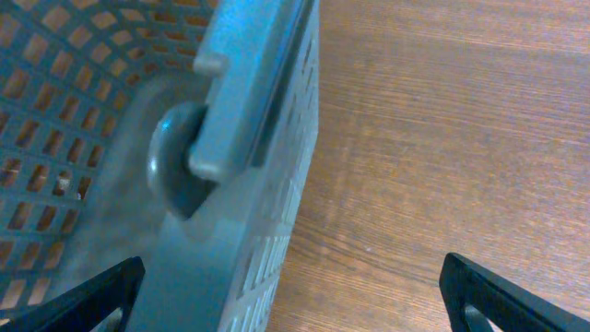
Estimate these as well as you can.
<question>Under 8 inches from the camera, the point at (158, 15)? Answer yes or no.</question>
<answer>No.</answer>
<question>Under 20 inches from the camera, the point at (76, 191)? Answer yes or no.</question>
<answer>Yes.</answer>
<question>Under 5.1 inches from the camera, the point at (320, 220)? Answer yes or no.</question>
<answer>No.</answer>
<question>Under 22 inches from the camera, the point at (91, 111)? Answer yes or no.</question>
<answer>Yes.</answer>
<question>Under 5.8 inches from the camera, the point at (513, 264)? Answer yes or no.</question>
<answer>No.</answer>
